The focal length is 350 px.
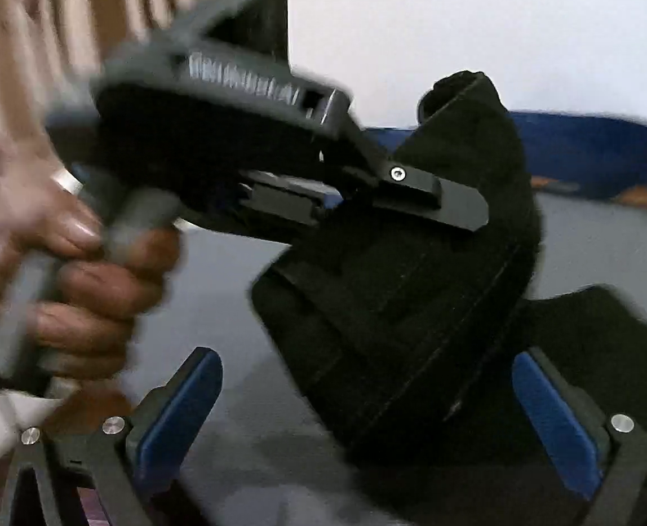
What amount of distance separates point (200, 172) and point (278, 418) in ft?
0.636

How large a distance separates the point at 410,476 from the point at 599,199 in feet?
1.525

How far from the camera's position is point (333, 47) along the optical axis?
2.248ft

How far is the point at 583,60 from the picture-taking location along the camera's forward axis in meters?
0.359

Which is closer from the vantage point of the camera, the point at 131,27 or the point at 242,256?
the point at 242,256

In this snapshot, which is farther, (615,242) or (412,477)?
(615,242)

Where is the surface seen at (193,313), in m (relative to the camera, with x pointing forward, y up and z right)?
(0.387, -0.060, -0.155)

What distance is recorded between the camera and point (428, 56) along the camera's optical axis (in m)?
0.554

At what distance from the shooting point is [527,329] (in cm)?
23.4

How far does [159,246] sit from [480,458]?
200 millimetres

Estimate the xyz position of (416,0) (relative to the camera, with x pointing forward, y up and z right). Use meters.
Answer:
(0.499, 0.501, 0.162)

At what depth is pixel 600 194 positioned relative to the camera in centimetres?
37.3

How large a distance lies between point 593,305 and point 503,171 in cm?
17.9

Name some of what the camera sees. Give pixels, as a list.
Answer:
- pants [415,316]

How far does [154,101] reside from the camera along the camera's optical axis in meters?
0.086

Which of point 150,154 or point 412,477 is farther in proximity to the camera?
point 412,477

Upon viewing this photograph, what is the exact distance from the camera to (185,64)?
0.081m

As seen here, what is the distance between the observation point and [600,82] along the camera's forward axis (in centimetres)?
35.6
